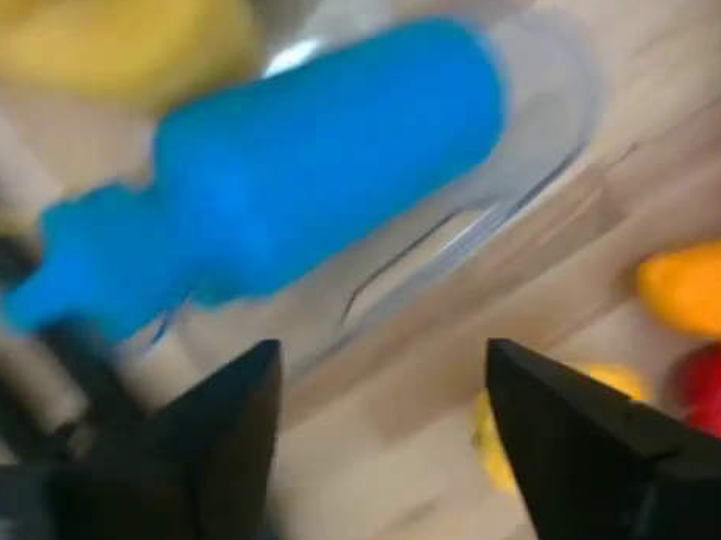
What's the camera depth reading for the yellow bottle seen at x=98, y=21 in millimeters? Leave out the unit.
122

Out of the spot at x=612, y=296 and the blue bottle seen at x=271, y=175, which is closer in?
blue bottle seen at x=271, y=175

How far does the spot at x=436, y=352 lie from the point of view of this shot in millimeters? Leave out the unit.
296

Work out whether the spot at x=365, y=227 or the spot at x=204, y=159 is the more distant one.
spot at x=365, y=227

